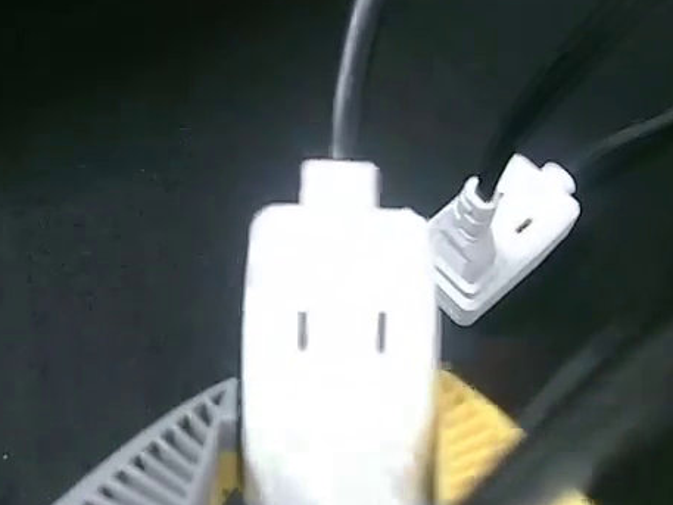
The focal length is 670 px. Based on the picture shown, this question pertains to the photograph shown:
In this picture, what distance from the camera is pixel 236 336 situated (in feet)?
0.696

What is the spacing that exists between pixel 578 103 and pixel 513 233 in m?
0.062

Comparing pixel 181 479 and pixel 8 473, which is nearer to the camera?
pixel 181 479

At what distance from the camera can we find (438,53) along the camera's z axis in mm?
245

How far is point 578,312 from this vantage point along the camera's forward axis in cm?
21.0

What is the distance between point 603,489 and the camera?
0.192m

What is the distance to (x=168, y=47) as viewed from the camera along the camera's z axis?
253 mm

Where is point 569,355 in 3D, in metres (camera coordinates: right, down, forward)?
(0.070, 0.031, 0.205)

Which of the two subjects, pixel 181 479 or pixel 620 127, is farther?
pixel 620 127

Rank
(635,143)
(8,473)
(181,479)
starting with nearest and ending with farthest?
1. (181,479)
2. (8,473)
3. (635,143)

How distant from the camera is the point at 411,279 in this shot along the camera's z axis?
4.33 inches

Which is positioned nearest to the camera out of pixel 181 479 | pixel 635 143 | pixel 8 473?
pixel 181 479

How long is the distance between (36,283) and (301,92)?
114 mm

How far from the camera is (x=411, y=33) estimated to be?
24.9 centimetres

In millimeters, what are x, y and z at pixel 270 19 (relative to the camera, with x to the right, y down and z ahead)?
(-25, -87, 255)

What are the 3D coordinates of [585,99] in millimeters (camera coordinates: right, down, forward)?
(84, -51, 235)

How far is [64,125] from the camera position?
0.798 ft

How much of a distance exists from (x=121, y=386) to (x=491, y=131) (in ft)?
0.488

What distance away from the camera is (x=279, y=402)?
10.8 centimetres

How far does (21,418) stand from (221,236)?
8.7 centimetres

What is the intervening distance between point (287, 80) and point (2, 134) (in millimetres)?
108

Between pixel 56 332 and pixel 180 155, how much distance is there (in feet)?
0.243

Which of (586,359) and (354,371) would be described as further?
(586,359)
